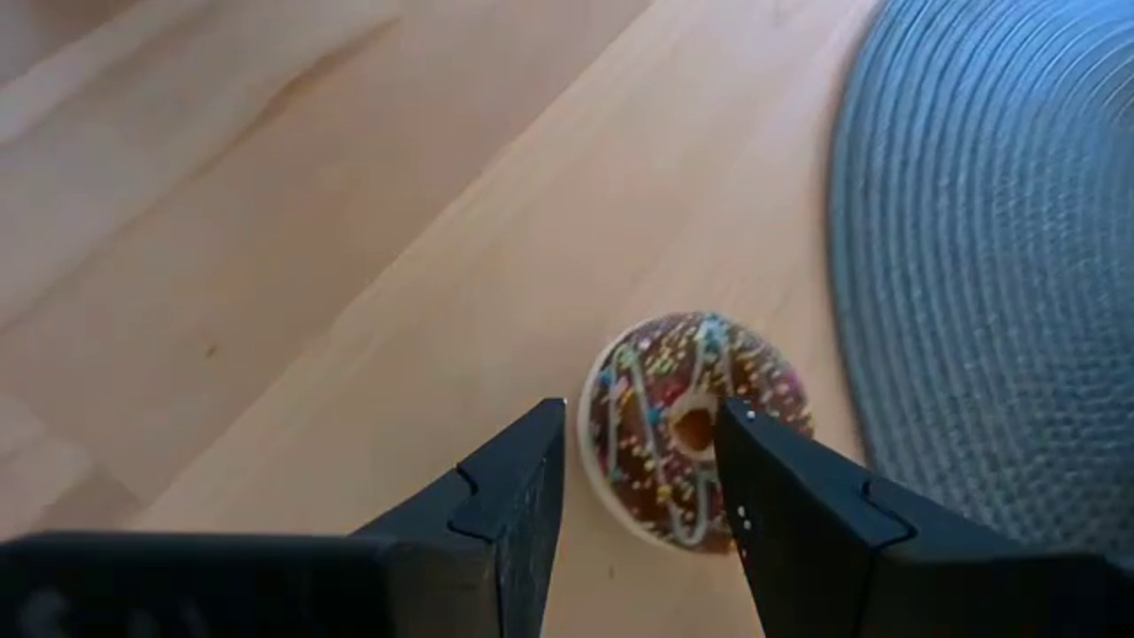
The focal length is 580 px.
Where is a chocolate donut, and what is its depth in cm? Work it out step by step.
Position in the image: (686, 360)
Endpoints: (618, 519), (750, 332)
Span in pixels = sqrt((750 - 618)^2 + (519 - 332)^2) = 229 px
True span ≈ 4.8 cm
Depth = focal length * true span / span in pixels = 580 * 4.8 / 229 = 12.2 cm
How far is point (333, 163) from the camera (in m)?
0.134
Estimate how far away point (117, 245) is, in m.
0.119
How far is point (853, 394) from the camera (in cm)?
13.7
